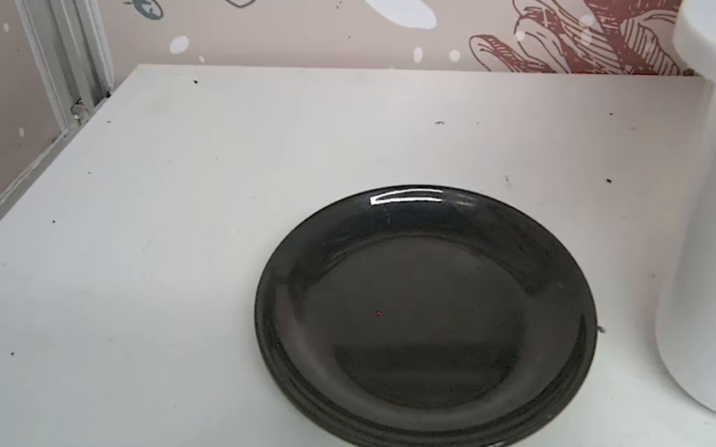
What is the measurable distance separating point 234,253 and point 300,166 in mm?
81

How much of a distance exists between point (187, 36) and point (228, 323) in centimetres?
29.6

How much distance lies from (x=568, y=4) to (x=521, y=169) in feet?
0.554

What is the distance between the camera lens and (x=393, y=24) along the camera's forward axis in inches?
18.33

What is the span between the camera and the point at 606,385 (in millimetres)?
243

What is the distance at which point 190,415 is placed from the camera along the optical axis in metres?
0.242

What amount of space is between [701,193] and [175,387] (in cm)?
21.6

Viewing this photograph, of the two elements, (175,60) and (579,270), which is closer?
(579,270)

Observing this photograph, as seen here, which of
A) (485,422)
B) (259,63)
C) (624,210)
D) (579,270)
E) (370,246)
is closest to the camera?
(485,422)

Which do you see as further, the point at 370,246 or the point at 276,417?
the point at 370,246

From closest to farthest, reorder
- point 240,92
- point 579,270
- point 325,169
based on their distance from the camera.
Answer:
point 579,270
point 325,169
point 240,92

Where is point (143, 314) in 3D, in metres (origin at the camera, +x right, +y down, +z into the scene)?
(-0.101, 0.039, 0.283)

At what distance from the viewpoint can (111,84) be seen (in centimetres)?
51.1

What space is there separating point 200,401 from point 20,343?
93 millimetres

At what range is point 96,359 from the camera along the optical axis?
26.4 cm

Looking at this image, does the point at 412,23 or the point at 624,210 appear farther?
the point at 412,23

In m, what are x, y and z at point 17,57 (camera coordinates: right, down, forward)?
(-0.258, -0.120, 0.444)

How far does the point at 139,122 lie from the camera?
1.376 ft

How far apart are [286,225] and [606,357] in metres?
0.176

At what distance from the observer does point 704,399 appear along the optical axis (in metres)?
0.225

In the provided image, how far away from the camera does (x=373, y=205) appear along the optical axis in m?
0.305

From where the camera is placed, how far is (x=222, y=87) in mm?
455

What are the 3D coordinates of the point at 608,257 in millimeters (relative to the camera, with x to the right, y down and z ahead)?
(132, 16, 299)
